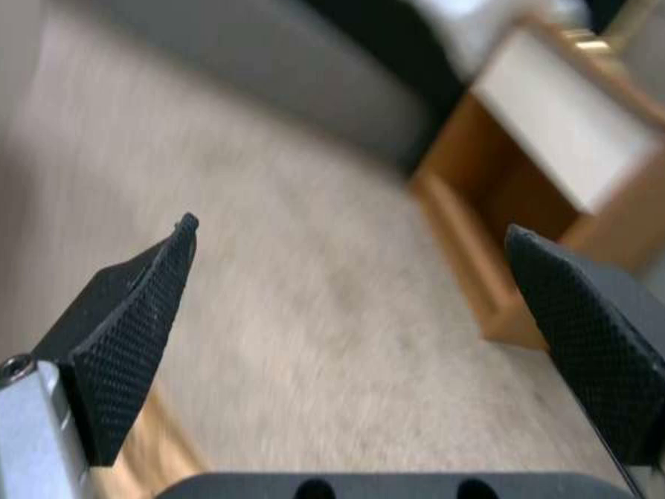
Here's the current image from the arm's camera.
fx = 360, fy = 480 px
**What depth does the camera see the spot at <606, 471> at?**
About 689 millimeters.

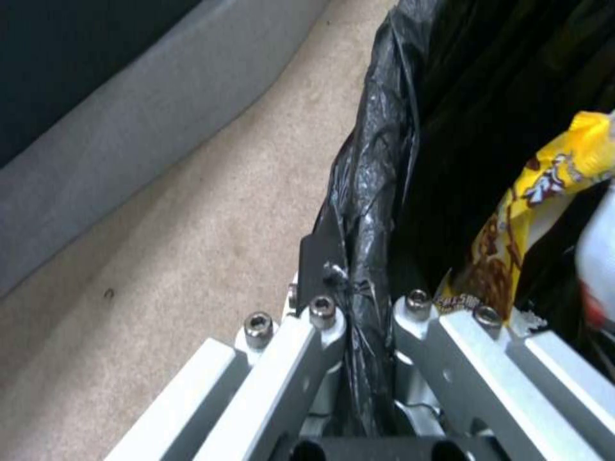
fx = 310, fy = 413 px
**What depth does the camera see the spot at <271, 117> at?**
About 645 millimeters.

